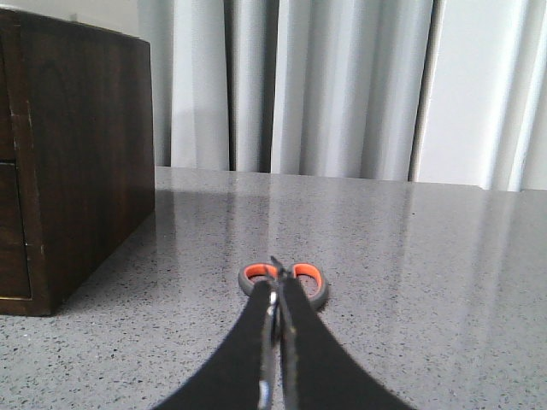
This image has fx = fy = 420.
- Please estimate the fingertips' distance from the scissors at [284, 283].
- 0.010 metres
